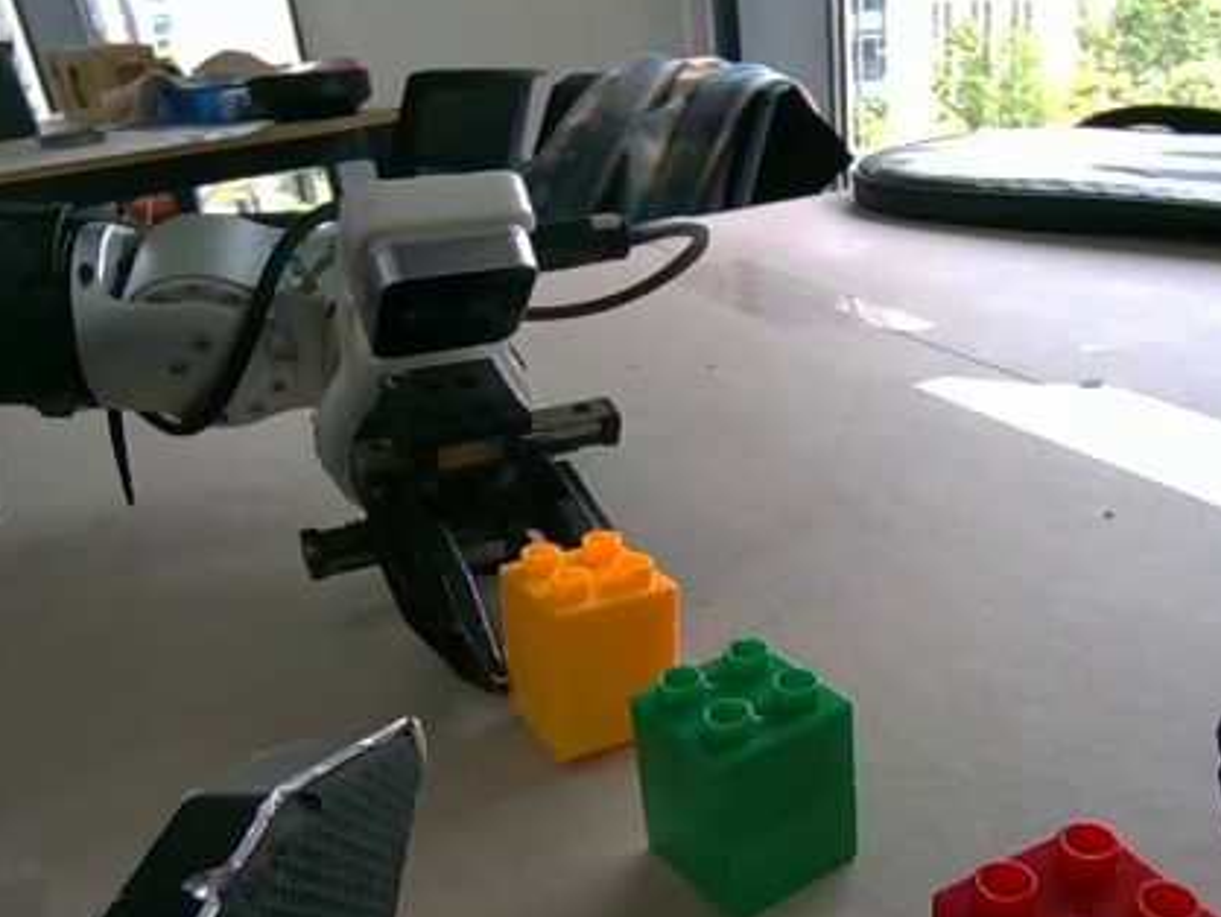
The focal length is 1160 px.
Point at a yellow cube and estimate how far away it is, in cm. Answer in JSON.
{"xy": [588, 614], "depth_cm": 25.2}
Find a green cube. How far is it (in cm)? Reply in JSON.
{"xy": [746, 737], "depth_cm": 20.8}
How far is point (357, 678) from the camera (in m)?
0.313
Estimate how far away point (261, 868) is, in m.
0.071
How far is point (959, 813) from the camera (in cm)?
24.1
